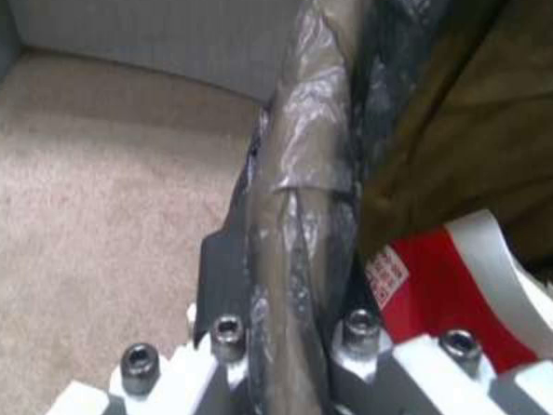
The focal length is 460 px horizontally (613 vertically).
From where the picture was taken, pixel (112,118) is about 27.3 in away.
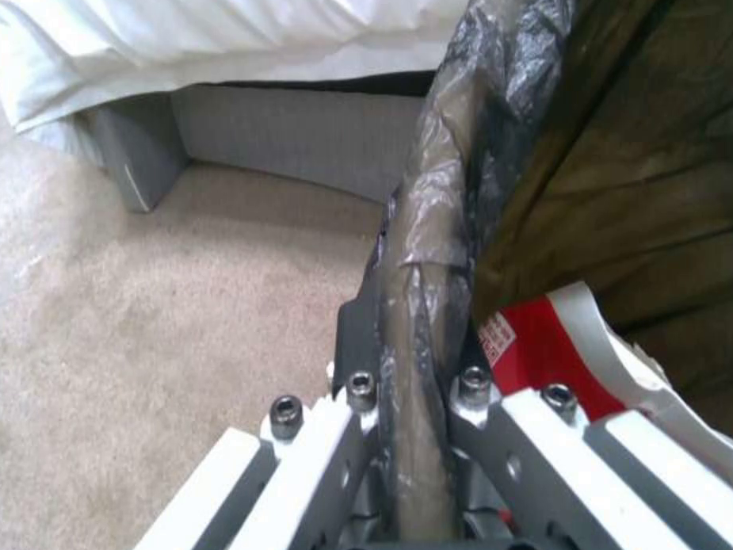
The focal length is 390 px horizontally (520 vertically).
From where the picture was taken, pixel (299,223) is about 27.7 in away.
